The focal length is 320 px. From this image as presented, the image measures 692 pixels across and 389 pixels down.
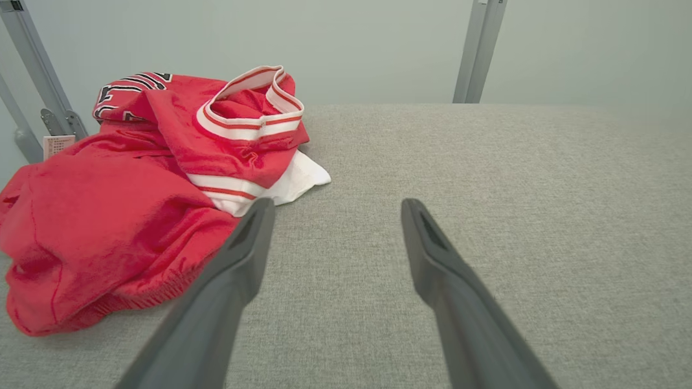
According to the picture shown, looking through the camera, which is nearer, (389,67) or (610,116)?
(610,116)

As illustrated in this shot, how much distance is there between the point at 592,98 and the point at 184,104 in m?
0.952

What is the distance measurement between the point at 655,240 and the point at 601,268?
6.2 centimetres

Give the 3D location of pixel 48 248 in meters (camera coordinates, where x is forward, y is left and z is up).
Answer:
(0.138, 0.142, -0.026)

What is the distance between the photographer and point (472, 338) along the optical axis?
67 mm

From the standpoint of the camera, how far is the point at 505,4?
65.5 centimetres

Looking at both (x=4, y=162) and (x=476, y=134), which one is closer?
(x=476, y=134)

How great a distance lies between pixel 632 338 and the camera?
0.598 feet

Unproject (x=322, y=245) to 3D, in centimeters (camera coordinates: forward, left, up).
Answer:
(22.5, 1.7, -3.7)

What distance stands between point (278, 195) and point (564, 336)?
0.203 m

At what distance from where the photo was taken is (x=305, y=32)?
0.644m

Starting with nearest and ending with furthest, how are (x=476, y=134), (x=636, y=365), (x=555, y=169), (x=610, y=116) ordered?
(x=636, y=365), (x=555, y=169), (x=476, y=134), (x=610, y=116)

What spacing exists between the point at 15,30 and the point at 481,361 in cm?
91.0

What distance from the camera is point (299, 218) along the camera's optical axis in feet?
0.799

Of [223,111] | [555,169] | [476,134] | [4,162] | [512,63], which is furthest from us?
[512,63]

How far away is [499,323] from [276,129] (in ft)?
0.696

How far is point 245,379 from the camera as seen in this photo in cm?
16.0

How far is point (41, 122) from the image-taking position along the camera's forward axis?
0.626m

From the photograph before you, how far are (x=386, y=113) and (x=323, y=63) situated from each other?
359 millimetres

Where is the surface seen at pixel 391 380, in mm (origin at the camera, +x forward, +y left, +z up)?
(164, -24, -96)

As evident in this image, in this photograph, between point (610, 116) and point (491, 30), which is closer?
point (610, 116)

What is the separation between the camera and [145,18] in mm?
586

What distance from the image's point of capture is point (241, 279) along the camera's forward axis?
0.265ft
